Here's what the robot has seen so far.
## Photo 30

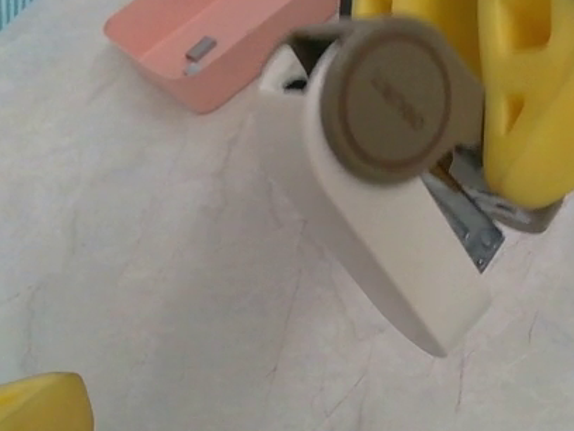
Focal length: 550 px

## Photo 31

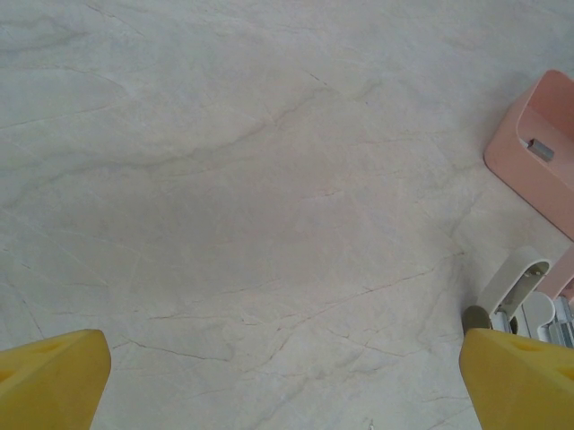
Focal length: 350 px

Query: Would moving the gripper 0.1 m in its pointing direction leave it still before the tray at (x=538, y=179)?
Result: yes
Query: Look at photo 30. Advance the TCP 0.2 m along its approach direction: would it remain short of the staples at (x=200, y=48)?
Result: yes
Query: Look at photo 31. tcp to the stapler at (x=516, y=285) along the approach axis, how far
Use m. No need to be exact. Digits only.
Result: 0.13
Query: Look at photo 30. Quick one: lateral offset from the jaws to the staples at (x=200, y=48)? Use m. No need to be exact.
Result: left 0.13
